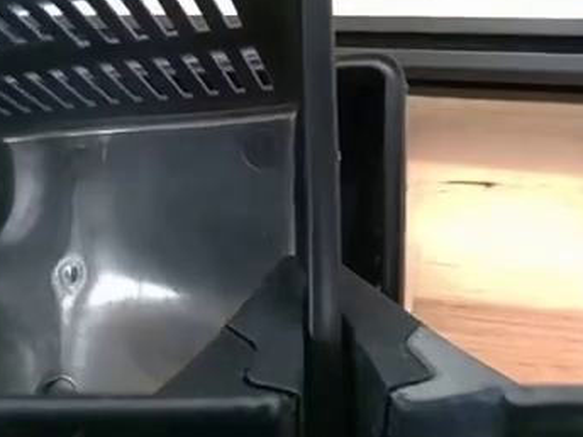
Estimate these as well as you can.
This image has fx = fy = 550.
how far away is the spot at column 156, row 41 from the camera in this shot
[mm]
144 mm
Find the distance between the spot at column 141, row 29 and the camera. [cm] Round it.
14 cm
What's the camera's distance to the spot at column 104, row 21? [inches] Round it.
5 in
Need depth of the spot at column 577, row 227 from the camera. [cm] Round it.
18 cm
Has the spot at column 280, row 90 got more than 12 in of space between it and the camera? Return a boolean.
False
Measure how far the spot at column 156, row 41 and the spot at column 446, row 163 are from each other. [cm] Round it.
11 cm
